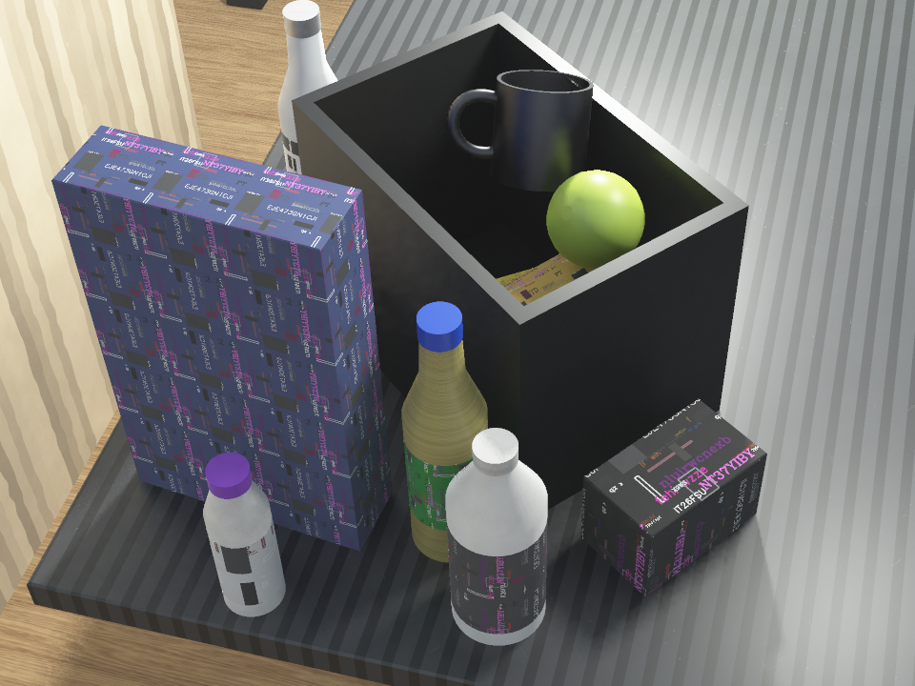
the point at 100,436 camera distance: 2.0 m.
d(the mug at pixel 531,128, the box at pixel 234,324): 0.3 m.
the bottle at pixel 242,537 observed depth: 1.0 m.
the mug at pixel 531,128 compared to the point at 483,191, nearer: The mug at pixel 531,128.
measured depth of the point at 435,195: 1.3 m.
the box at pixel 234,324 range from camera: 1.0 m.
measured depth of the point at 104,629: 1.8 m.
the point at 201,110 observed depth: 2.5 m.
